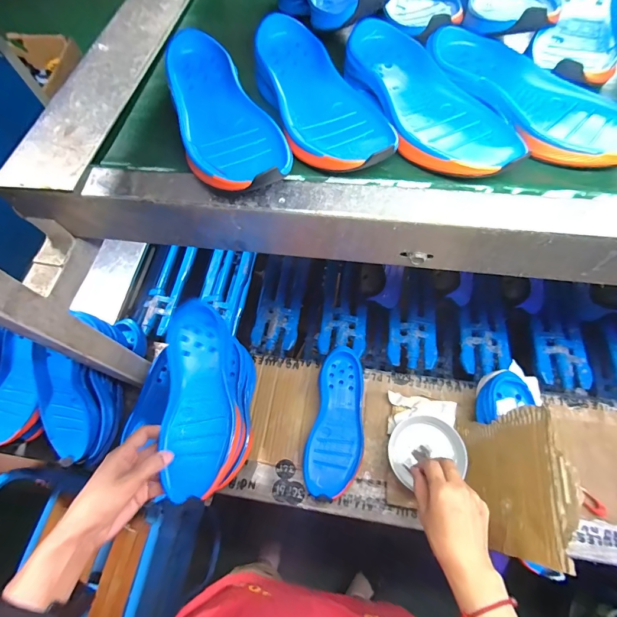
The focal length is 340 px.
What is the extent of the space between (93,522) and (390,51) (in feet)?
1.894

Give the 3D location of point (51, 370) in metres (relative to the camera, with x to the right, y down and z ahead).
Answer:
(-0.397, 0.097, 0.532)

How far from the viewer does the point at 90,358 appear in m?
0.474

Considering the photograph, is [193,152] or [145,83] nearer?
[193,152]

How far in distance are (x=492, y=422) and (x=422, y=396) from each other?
0.382ft

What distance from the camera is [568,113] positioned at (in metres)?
0.337

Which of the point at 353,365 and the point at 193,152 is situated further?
the point at 353,365

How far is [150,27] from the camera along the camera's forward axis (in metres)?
0.460

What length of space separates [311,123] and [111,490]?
427mm

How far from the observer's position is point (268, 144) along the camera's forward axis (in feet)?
1.092

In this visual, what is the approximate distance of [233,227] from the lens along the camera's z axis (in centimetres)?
35.7

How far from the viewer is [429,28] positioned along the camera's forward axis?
1.188ft

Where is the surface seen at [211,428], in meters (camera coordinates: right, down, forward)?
(-0.118, 0.146, 0.417)

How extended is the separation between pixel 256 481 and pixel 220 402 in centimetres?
21.8

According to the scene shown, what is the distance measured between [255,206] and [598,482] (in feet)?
2.160

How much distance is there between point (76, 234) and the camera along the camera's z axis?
413 millimetres

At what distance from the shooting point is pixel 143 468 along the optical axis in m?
0.374

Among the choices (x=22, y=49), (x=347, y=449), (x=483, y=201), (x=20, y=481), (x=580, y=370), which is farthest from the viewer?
(x=22, y=49)

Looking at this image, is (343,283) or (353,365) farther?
(343,283)

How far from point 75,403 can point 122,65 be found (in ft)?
1.596

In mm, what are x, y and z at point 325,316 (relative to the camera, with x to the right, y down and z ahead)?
(36, 17, 719)

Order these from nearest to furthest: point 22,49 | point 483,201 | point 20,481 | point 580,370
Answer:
point 483,201 < point 580,370 < point 20,481 < point 22,49

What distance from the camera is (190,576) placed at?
3.352 feet
